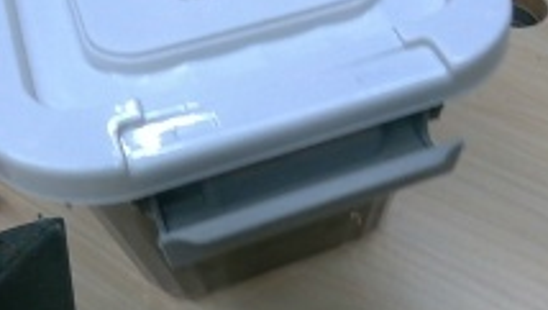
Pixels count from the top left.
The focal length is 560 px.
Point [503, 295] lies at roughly 25.0 cm from the camera.
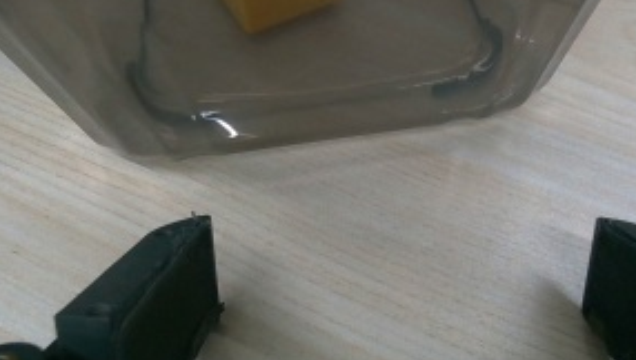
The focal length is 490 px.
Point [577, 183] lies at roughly 11.4 cm from the camera.
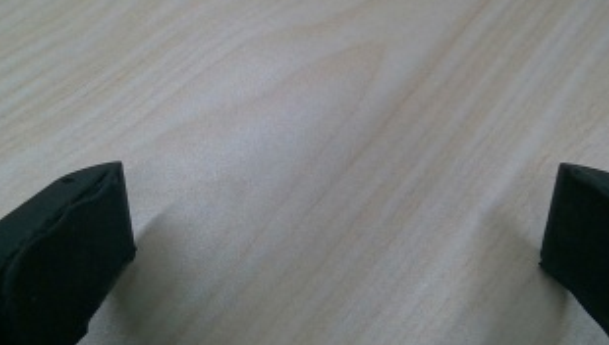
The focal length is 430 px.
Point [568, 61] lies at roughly 11.9 cm from the camera.
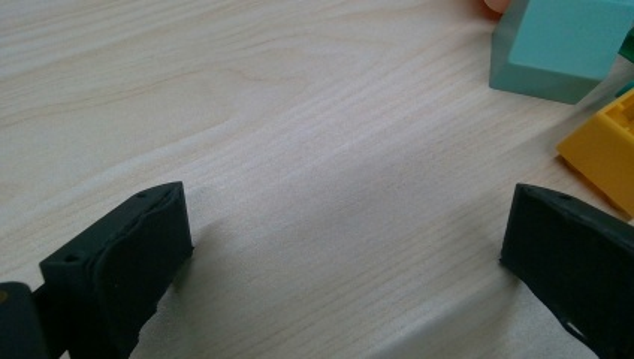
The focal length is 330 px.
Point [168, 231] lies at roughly 7.5 cm from the camera.
